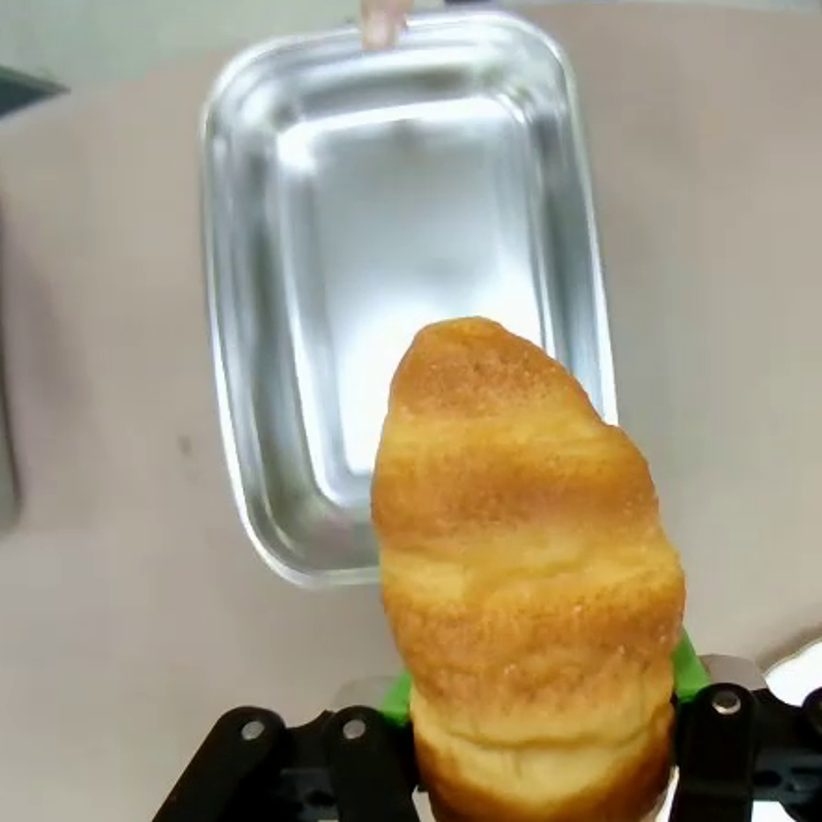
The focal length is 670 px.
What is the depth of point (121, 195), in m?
0.247
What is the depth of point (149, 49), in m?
1.055
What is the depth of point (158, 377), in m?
0.260
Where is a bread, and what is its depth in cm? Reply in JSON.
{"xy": [533, 579], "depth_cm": 10.0}
